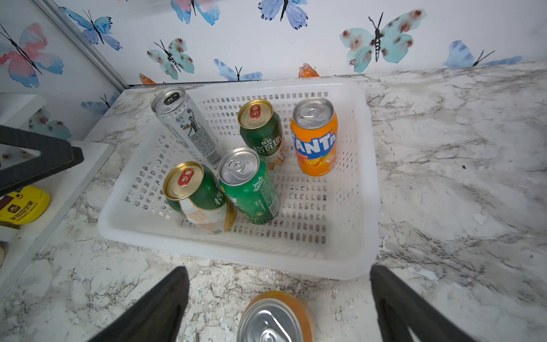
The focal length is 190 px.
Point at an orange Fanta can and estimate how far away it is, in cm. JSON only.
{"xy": [314, 124], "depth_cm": 24.2}
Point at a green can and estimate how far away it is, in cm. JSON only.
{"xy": [246, 181], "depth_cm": 22.0}
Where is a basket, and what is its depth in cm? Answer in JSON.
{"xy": [320, 239], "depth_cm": 27.9}
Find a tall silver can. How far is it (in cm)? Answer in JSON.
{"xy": [175, 109], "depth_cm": 26.5}
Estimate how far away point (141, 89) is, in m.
0.610
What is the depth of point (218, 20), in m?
0.443
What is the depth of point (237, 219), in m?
0.323
